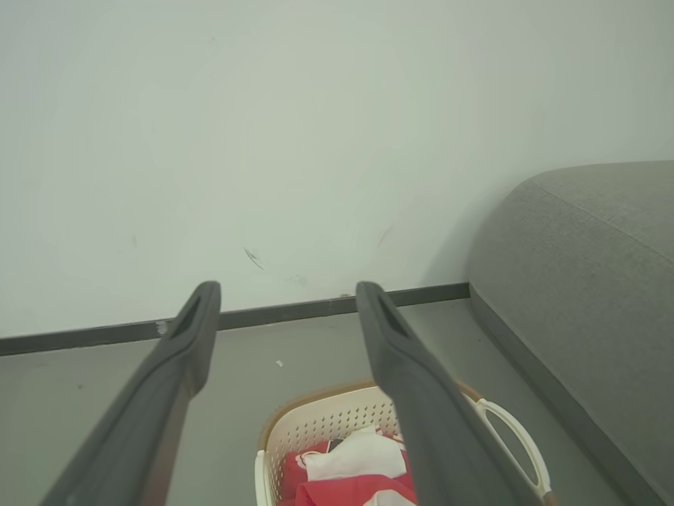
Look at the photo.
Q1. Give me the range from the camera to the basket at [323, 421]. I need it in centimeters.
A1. Looks like 43.7 cm.

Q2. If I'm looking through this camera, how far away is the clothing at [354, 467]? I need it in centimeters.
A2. It's about 40.4 cm away.

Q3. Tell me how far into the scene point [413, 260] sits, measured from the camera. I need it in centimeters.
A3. It's 72.0 cm away.

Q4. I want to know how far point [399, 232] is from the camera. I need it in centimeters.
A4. That's 66.6 cm.

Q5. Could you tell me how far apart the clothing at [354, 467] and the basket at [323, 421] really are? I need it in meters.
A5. About 0.062 m, straight-line.

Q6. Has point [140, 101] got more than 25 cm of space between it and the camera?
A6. yep

